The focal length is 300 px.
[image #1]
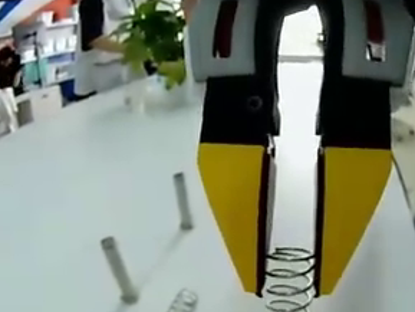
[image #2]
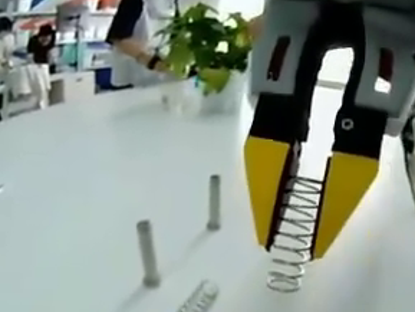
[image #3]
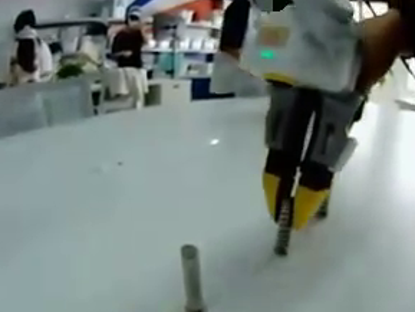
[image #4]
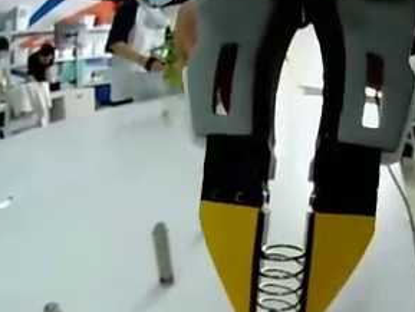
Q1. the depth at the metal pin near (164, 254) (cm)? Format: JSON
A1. {"result_cm": 25}

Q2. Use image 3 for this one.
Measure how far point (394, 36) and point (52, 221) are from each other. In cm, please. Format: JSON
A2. {"result_cm": 42}

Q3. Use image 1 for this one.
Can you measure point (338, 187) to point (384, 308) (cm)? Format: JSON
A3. {"result_cm": 17}

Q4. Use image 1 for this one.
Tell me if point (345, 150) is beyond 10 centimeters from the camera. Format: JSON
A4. {"result": false}

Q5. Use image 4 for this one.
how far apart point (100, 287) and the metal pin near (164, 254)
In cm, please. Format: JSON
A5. {"result_cm": 7}

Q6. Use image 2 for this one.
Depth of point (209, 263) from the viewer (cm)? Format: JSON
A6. {"result_cm": 27}

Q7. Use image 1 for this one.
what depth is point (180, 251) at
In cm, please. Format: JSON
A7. {"result_cm": 27}

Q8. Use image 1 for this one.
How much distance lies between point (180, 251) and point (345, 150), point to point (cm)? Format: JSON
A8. {"result_cm": 22}

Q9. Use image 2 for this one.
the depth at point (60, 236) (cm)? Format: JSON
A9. {"result_cm": 30}

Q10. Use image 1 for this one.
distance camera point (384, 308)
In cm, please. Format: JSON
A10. {"result_cm": 17}

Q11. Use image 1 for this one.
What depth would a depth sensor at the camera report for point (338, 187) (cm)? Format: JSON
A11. {"result_cm": 8}

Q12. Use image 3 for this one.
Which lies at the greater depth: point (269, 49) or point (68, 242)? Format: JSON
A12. {"result": "point (68, 242)"}

